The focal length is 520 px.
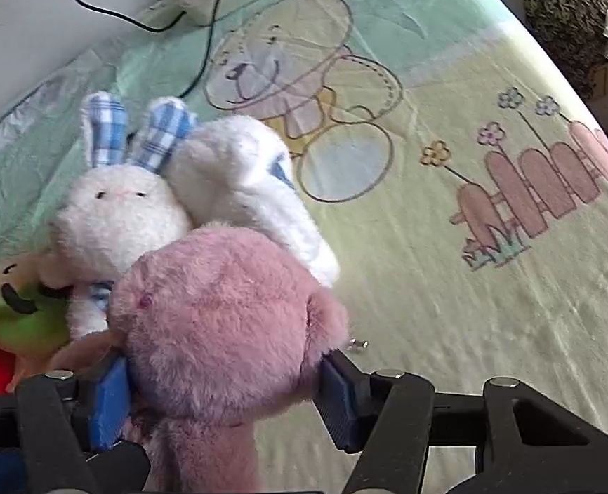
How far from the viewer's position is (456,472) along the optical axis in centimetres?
20.6

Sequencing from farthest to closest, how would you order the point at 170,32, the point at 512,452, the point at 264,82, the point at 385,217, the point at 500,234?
the point at 170,32 → the point at 264,82 → the point at 385,217 → the point at 500,234 → the point at 512,452

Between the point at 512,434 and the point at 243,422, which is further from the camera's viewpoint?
the point at 243,422

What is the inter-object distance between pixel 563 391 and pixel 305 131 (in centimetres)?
24.2

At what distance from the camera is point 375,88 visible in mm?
353

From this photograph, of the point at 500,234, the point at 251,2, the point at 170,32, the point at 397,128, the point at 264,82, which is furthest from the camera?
the point at 170,32

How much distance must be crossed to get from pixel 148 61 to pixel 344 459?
1.479 feet

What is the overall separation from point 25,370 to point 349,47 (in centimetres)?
36.3

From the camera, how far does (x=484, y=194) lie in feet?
0.917

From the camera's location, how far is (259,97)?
40.6 centimetres

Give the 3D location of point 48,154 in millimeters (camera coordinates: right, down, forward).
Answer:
(-283, -103, 531)

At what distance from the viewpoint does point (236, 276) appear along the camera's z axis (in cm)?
13.2

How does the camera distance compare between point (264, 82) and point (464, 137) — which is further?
point (264, 82)

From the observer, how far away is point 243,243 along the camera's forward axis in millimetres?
139

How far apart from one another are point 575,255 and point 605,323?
0.039 metres

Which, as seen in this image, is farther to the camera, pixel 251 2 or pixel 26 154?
pixel 26 154

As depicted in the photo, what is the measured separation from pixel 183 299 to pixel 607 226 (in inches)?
8.58

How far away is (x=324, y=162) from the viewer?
34.2 centimetres

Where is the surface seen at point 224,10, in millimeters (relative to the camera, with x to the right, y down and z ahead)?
(-75, -237, 486)

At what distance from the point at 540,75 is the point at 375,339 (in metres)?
0.195

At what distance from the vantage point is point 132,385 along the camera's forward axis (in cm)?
12.1

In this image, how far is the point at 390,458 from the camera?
0.233 feet

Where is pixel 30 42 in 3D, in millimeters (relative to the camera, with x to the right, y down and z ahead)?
(-349, -268, 577)
